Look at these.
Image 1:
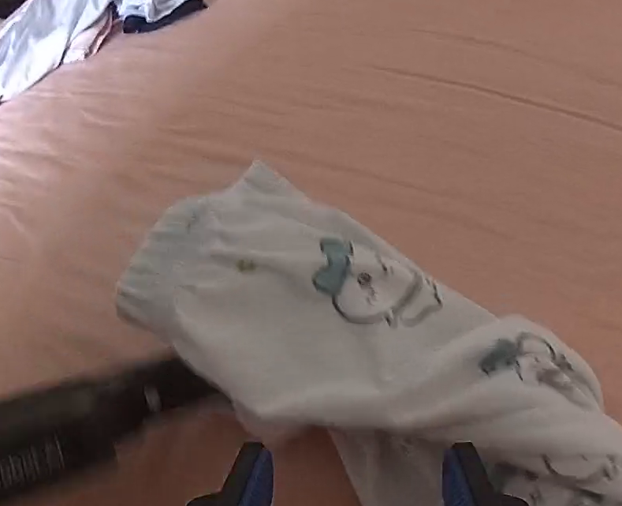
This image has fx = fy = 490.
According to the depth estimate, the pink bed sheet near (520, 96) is 12 inches from the camera.
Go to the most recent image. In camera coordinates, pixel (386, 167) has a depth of 11 inches.
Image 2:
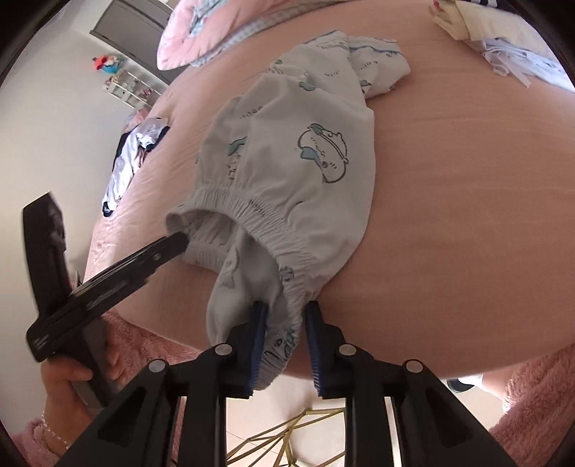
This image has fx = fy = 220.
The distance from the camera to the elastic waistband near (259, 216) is 5 inches.
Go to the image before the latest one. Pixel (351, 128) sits 12 inches from the camera.
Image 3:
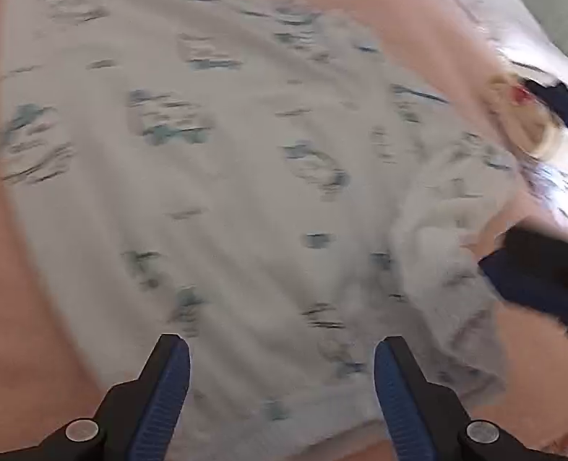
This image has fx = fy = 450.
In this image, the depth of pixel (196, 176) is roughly 7 inches.
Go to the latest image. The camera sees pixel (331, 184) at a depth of 9 inches.
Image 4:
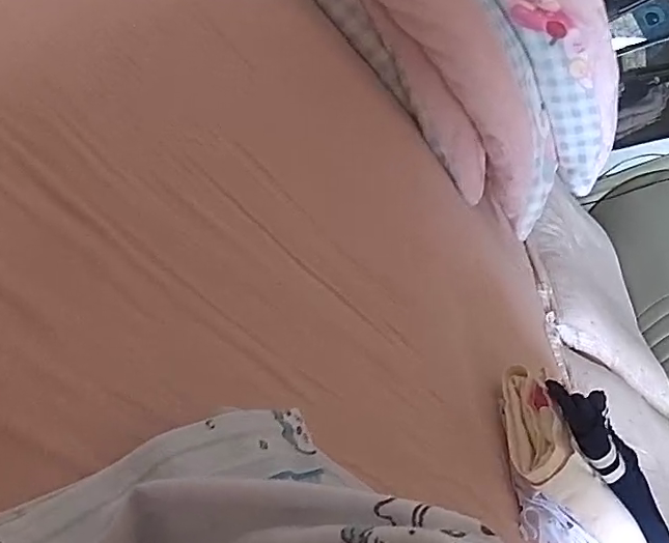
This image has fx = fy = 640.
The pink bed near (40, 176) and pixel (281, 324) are 8 inches apart.
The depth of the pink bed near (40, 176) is 13 inches.
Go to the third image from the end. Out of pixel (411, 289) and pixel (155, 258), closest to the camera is pixel (411, 289).
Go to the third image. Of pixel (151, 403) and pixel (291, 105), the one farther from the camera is pixel (291, 105).
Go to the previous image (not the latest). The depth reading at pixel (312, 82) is 10 inches.
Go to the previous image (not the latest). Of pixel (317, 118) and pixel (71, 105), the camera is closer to pixel (71, 105).
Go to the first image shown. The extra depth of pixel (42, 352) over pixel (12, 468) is 6 inches.
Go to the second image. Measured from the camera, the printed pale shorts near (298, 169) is 5 inches away.
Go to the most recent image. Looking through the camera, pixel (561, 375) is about 38 inches away.
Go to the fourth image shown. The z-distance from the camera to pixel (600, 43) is 37 inches.
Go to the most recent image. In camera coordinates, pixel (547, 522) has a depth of 23 inches.
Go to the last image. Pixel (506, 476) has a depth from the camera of 24 inches.
